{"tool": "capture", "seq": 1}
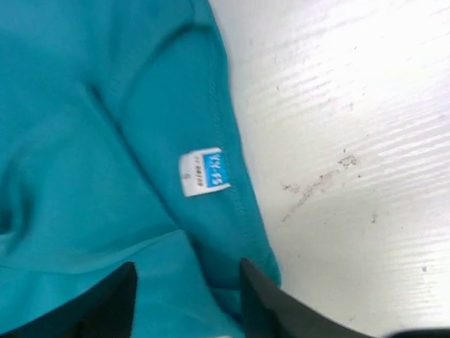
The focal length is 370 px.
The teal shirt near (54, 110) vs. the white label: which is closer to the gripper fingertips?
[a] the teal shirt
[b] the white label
[b]
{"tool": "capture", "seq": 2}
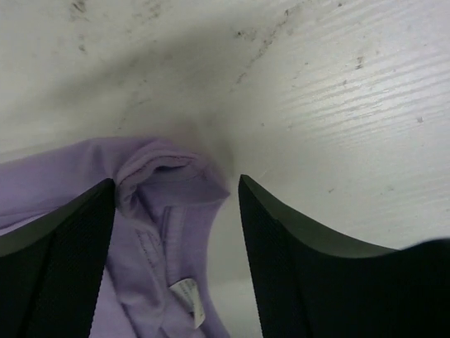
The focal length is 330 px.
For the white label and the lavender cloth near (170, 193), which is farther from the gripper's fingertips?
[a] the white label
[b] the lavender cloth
[a]
